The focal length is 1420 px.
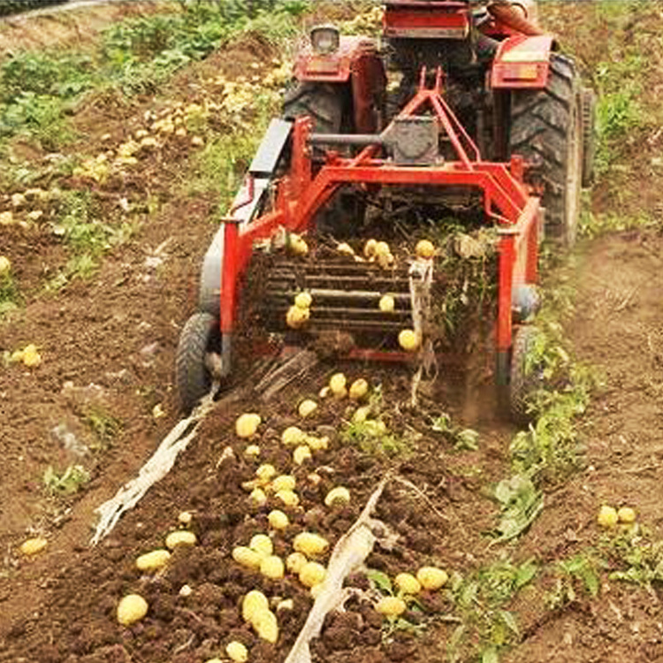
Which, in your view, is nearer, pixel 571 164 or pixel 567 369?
pixel 567 369

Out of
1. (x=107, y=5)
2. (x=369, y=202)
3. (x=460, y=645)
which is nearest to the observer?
(x=460, y=645)

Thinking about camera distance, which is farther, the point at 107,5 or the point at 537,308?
the point at 107,5

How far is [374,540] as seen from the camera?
5887 mm

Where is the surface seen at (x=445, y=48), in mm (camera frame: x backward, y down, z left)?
(-9016, -1797, -726)

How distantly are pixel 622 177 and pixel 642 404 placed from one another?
4356 mm

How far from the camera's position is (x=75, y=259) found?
10156 millimetres

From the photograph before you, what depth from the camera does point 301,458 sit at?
6.54 meters

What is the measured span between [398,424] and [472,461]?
1.33ft

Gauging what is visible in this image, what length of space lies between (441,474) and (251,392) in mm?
1229

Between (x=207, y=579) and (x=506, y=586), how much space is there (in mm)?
1183

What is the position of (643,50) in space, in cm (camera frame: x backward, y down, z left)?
(-1389, -274, -305)

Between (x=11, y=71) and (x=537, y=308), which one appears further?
(x=11, y=71)

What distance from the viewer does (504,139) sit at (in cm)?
925

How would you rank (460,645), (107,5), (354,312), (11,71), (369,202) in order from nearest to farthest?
(460,645) < (354,312) < (369,202) < (11,71) < (107,5)

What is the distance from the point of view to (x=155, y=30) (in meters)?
18.0

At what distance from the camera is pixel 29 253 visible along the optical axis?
10414 millimetres

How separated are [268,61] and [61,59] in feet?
9.19

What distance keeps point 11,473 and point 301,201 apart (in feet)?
7.51

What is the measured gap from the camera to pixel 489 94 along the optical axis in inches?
364

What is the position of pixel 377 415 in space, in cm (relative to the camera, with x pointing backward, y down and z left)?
(-702, 42, -23)

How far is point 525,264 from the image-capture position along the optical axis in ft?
25.4

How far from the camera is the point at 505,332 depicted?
7.21 m
